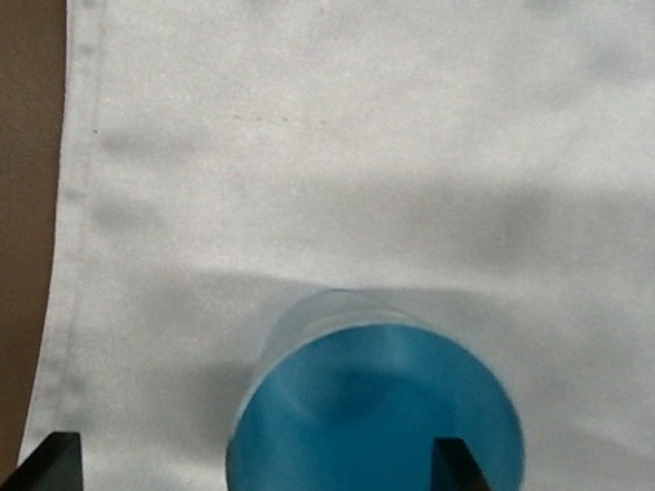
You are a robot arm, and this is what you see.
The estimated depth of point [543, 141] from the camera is 23 centimetres.
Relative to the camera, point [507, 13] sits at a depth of 22 centimetres.
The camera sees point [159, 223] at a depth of 22 centimetres.
